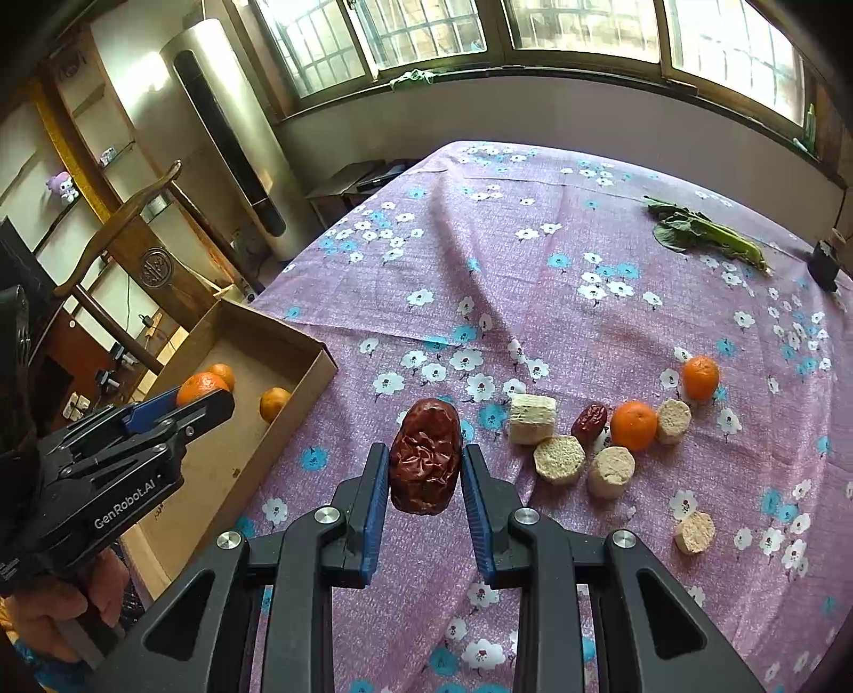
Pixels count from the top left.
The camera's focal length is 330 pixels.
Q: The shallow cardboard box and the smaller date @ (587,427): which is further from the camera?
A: The shallow cardboard box.
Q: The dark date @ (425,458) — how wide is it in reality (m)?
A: About 0.025 metres.
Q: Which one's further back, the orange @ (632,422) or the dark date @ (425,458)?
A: The orange.
